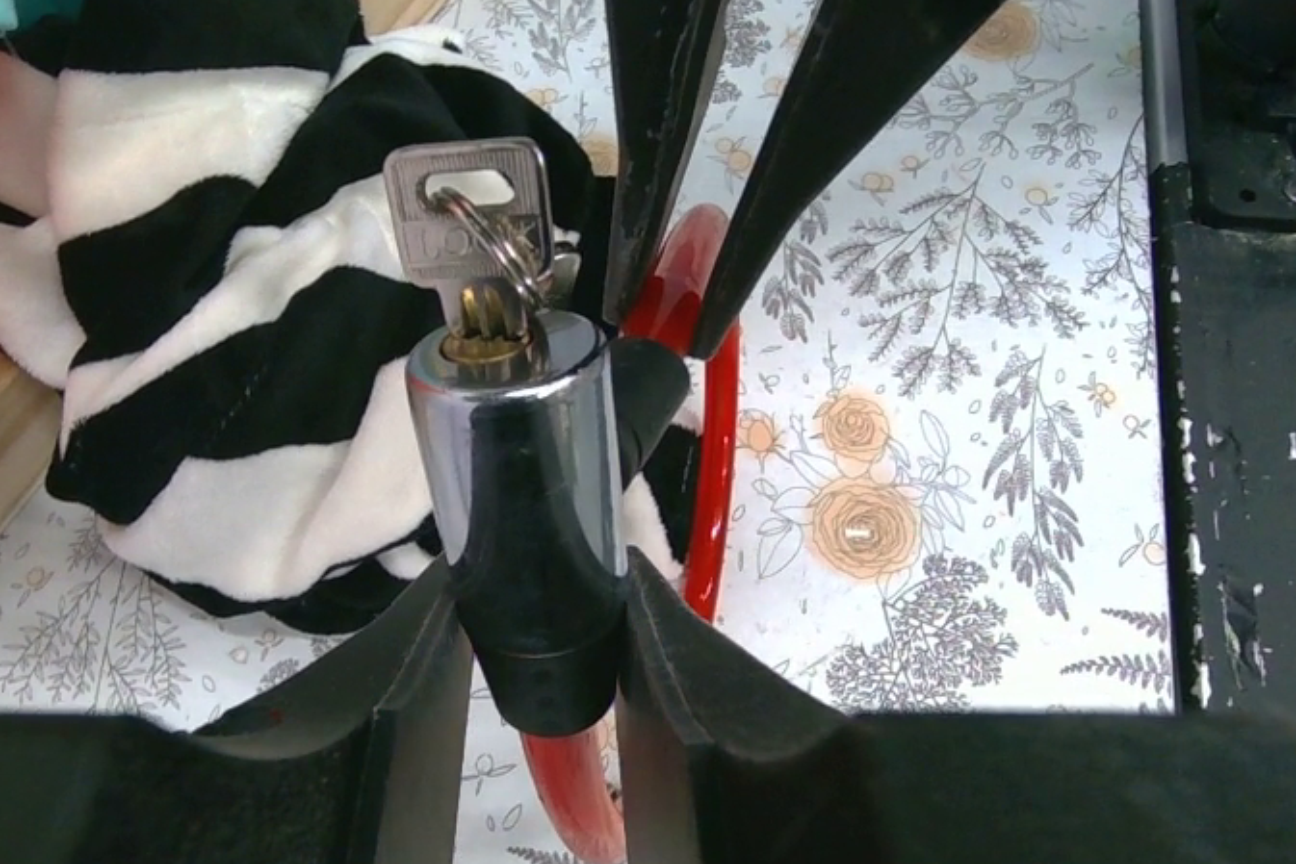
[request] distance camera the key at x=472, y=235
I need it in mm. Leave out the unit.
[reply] 97
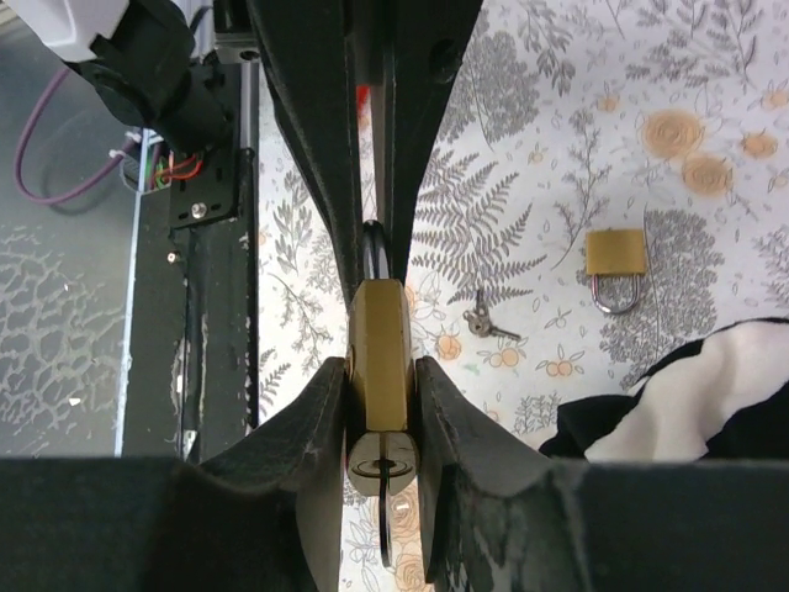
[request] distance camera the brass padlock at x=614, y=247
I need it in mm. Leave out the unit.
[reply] 355
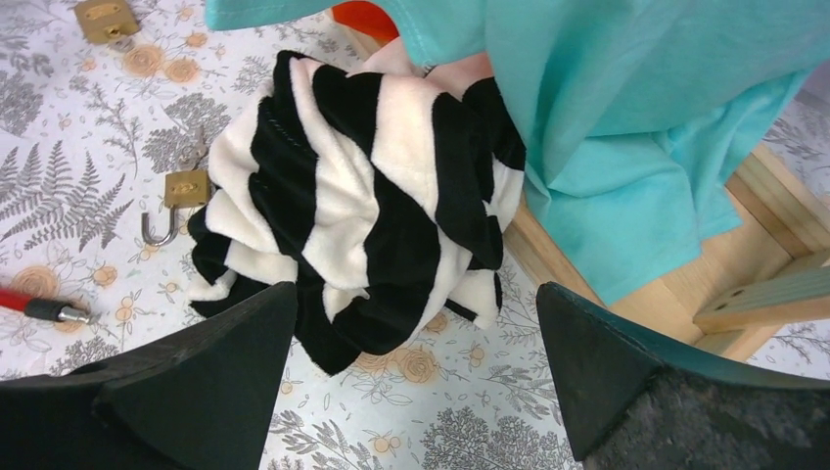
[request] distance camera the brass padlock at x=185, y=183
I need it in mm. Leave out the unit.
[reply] 375
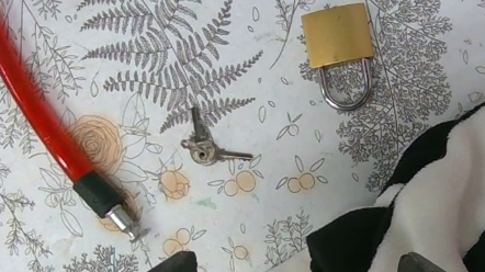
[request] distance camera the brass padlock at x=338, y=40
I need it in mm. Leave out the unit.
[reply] 267
